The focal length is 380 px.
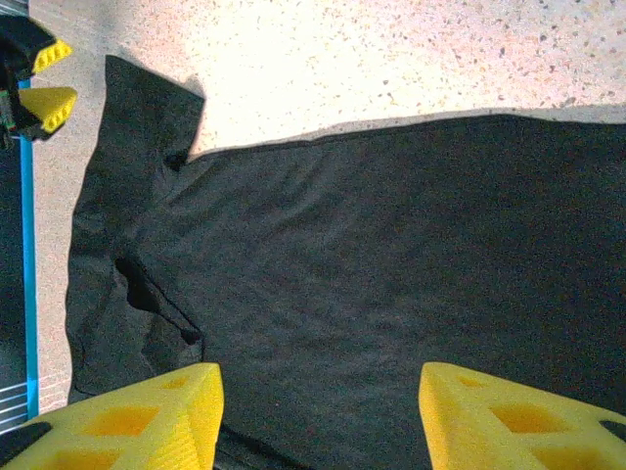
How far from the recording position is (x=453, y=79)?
0.761 feet

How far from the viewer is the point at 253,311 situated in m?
0.33

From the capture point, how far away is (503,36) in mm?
215

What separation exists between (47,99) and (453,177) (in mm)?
420

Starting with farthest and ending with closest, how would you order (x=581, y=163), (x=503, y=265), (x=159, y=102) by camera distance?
(x=159, y=102), (x=503, y=265), (x=581, y=163)

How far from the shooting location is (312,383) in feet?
0.96

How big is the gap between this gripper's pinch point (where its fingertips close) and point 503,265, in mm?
165

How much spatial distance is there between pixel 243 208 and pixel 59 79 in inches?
16.24

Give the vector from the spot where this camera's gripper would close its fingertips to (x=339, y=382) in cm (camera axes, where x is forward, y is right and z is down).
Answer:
(18.7, 1.7, 7.1)

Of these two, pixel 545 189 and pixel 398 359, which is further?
pixel 398 359

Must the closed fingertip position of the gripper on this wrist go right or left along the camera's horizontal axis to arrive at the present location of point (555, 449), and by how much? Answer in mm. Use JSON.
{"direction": "right", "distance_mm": 35}

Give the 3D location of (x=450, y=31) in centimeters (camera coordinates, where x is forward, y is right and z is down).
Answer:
(23.2, 8.3, -12.6)

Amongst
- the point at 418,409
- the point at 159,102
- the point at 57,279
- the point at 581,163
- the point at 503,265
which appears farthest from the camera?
the point at 57,279

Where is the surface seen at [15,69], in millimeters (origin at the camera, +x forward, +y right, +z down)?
(325, -257, -146)

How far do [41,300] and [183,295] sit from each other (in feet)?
1.22

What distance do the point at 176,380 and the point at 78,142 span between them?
538 millimetres

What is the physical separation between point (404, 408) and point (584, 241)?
14.9 centimetres

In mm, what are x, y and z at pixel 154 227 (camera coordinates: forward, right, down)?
(404, -170, -12)

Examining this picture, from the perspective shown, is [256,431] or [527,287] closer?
[527,287]

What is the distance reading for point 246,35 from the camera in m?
0.33

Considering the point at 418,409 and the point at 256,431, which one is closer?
the point at 418,409

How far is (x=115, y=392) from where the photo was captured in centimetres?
7.3

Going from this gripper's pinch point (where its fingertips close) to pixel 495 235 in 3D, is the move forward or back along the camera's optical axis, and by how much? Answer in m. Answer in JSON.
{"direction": "forward", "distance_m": 0.126}

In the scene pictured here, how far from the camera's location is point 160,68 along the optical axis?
1.308ft

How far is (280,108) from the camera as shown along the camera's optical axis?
0.31 metres

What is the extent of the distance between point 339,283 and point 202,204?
0.16 metres

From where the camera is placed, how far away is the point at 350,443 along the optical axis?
0.907 ft
